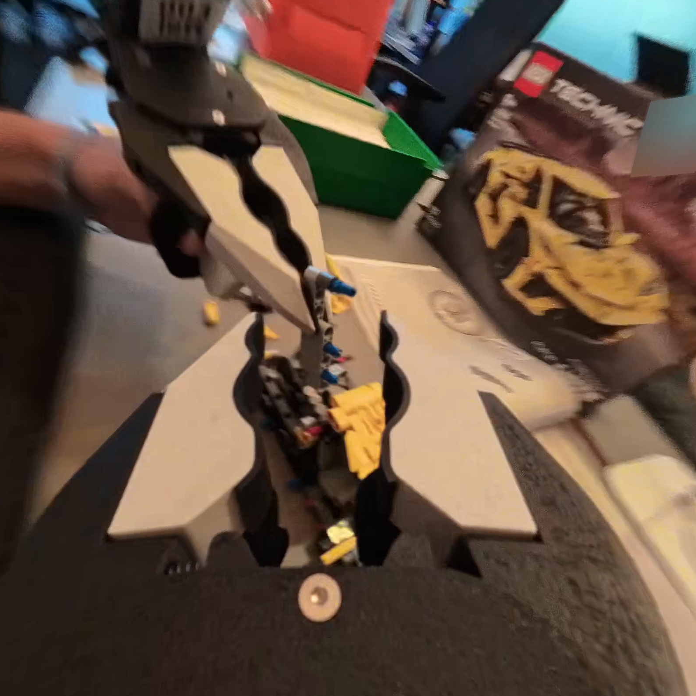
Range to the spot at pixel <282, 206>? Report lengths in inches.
approx. 7.0 in
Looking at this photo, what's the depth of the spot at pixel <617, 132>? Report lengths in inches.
approx. 15.7 in
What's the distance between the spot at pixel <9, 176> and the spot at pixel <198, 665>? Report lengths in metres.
approx. 0.323 m
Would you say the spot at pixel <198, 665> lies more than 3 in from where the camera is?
no
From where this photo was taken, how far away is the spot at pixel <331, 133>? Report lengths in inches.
approx. 17.5 in
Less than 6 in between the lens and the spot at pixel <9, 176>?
no
